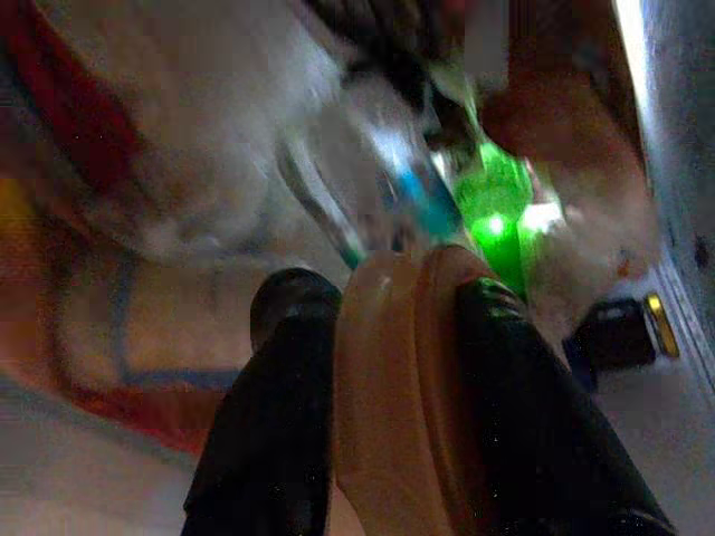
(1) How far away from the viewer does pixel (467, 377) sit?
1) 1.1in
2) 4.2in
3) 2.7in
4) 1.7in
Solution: 3
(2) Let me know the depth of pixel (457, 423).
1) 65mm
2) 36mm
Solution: 1
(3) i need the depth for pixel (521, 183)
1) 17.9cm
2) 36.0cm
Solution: 2
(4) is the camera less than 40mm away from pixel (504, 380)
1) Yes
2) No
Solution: 2
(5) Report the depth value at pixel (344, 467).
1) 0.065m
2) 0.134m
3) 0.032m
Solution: 1
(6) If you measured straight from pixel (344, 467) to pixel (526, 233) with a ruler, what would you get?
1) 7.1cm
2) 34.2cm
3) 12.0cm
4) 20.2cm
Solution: 2
